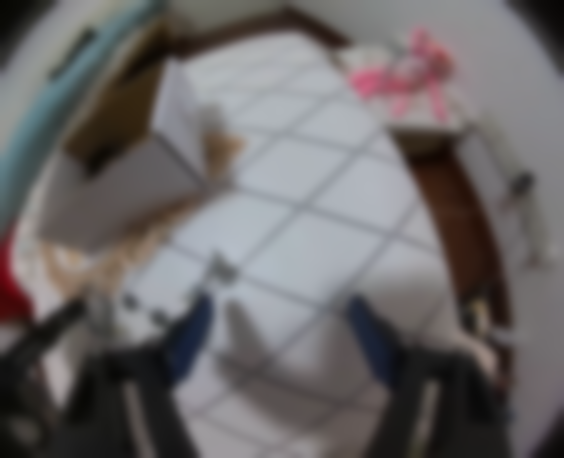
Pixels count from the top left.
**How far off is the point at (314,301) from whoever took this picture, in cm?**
Roughly 12.6 centimeters.

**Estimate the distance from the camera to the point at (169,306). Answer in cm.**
Roughly 13.8 centimeters.

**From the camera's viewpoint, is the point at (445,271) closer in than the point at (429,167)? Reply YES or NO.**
YES.

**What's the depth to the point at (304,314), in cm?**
Roughly 12.5 centimeters.

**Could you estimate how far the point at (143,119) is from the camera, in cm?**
Roughly 17.2 centimeters.

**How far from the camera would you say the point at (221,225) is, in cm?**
Roughly 14.8 centimeters.

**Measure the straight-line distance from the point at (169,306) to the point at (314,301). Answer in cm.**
Roughly 10.2 centimeters.

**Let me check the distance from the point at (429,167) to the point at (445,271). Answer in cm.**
Roughly 65.5 centimeters.

